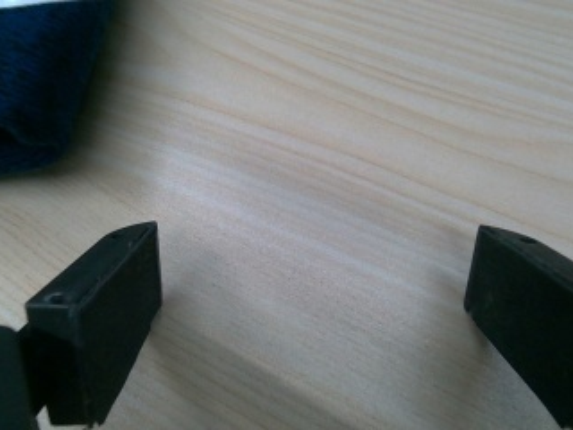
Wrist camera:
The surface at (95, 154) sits 5.0 inches from the camera.
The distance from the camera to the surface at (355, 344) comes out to 4.0 inches.
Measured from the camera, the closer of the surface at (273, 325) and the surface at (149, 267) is the surface at (149, 267).
